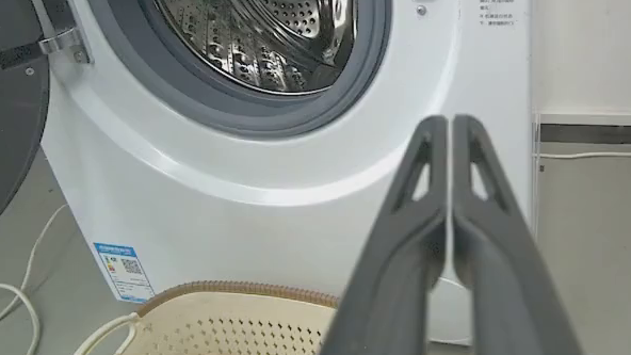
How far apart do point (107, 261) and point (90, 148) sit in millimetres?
200

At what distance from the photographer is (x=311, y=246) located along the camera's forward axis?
66.3 centimetres

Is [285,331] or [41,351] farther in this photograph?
[41,351]

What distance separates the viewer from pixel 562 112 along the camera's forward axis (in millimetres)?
985

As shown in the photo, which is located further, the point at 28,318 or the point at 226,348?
the point at 28,318

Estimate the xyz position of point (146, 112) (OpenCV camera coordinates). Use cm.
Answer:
(-19.4, -8.0, 67.1)

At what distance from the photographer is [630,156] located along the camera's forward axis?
0.939m

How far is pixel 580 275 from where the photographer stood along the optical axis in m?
0.750

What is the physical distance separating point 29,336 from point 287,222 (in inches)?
19.86

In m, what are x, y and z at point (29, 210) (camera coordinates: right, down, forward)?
(-0.582, 0.060, 1.258)

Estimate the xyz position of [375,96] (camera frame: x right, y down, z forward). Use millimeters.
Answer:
(60, -83, 532)

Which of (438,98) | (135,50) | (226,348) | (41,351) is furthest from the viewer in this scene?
(41,351)

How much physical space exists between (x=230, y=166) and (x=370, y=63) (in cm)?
23.4

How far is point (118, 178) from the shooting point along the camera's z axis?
0.726 metres

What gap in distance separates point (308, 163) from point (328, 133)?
0.163 feet

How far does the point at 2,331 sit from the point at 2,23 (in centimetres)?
55.3

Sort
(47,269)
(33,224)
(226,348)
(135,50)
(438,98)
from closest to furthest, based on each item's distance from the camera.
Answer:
1. (438,98)
2. (135,50)
3. (226,348)
4. (47,269)
5. (33,224)

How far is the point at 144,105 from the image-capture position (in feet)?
2.183

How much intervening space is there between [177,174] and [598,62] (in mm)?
753

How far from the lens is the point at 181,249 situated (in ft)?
2.496

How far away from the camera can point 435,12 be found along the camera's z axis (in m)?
0.454

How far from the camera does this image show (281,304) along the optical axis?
0.654 m
